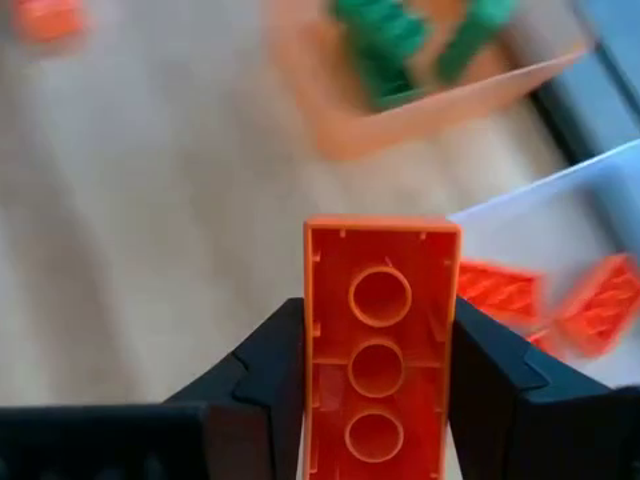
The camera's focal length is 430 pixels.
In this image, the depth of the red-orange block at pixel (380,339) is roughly 8.4 centimeters.
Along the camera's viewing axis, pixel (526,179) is 31.1 centimeters out.
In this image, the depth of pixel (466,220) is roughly 29.0 centimeters.
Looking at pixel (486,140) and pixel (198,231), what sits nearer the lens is pixel (198,231).
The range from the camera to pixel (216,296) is 24.8 centimeters.
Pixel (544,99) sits 33.4 centimeters from the camera.
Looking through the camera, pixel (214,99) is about 28.1 centimeters away.
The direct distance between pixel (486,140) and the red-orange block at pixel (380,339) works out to 27.2 centimeters.
